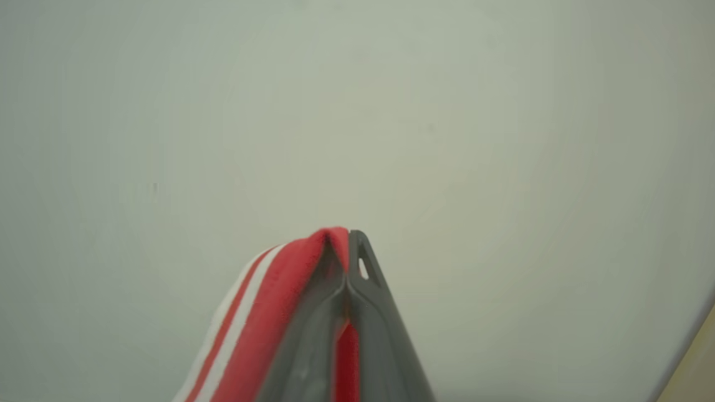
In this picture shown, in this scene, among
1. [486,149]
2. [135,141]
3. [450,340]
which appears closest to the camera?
[135,141]

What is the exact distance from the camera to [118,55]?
46.9cm

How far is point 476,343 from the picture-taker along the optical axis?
649 mm

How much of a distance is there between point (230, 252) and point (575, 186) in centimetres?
68.8

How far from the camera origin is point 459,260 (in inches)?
23.98

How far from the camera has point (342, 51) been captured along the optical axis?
504 mm

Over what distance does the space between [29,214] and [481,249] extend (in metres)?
0.83

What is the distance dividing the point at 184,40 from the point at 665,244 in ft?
3.50

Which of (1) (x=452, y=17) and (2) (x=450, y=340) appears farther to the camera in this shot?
(2) (x=450, y=340)

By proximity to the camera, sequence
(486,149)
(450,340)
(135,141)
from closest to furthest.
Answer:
(135,141) → (486,149) → (450,340)

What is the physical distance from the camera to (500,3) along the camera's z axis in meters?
0.51

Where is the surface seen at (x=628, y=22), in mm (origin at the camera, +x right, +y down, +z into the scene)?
(475, -315, 527)

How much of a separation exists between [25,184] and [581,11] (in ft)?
3.20

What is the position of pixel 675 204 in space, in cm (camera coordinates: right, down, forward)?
(71.7, 0.5, 64.1)

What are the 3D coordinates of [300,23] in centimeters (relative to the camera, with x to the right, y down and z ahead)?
(-8.8, -27.4, 48.9)

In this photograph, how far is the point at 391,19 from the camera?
49.8 centimetres

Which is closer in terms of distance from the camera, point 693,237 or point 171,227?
point 171,227

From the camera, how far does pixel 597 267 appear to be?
654mm

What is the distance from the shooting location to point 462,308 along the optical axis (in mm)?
629

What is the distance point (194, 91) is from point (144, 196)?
0.20m

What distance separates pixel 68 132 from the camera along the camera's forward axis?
47.7 centimetres

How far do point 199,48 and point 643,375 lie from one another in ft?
3.77
